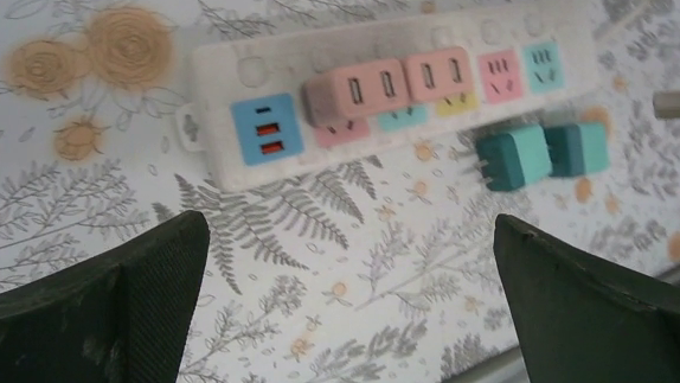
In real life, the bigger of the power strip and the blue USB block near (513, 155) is the power strip.
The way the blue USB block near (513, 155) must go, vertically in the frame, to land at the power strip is up.
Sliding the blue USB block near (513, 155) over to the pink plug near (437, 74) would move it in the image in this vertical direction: up.
